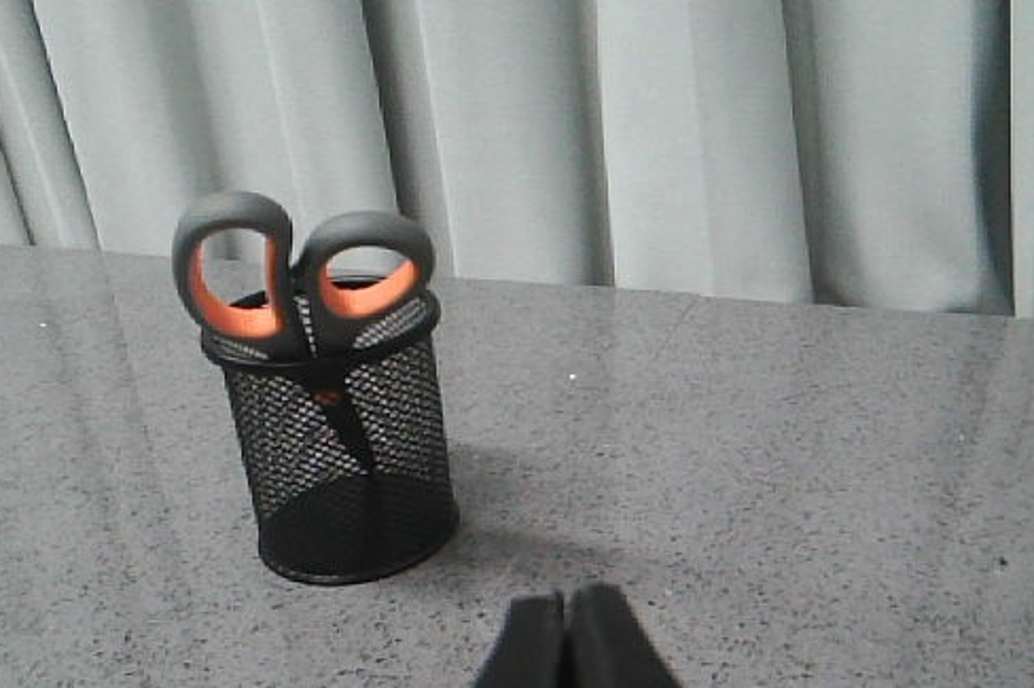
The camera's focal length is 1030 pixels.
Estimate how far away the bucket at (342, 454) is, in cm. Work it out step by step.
True size ≈ 7.6 cm
Edges: (243, 465), (443, 428)
Size in the image = √((443 − 243)² + (465 − 428)²) = 203 px
Depth = focal length × true size ÷ size in the image = 1030 × 7.6 ÷ 203 = 38.6 cm
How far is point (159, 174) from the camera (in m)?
0.782
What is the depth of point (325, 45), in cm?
69.5
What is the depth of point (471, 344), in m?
0.610
